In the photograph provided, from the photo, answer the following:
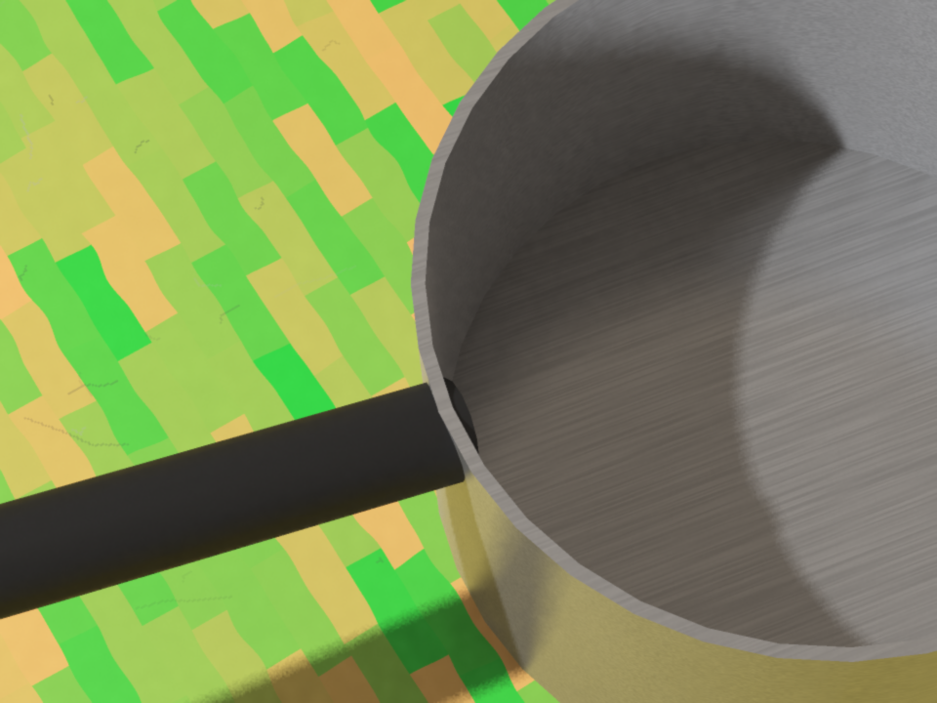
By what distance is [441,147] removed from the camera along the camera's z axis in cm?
65.5

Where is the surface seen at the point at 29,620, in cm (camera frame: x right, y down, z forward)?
(-10.1, 6.2, 71.3)

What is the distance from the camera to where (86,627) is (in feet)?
2.336

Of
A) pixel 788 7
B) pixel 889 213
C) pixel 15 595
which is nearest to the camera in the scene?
pixel 15 595

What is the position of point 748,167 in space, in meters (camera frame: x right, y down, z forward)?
(0.068, -0.045, 0.755)

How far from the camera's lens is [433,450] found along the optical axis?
24.74 inches

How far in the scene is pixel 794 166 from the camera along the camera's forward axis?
75.5cm

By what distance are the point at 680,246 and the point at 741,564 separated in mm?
82

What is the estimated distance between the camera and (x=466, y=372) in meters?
0.733

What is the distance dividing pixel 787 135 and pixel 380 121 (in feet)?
0.329

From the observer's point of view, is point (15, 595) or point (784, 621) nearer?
point (15, 595)

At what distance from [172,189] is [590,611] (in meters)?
0.187

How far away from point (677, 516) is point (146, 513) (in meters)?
0.156

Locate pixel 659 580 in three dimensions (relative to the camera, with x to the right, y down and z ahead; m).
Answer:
(0.044, 0.053, 0.711)

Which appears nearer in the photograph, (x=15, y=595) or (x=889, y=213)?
(x=15, y=595)

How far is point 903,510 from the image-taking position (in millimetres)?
718

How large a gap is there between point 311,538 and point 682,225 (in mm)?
119

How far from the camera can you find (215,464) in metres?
0.617

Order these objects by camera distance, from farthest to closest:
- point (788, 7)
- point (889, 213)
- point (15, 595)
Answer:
1. point (889, 213)
2. point (788, 7)
3. point (15, 595)

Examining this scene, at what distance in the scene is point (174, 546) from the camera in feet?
2.010

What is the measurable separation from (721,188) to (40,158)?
0.550 ft

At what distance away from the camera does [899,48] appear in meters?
0.711
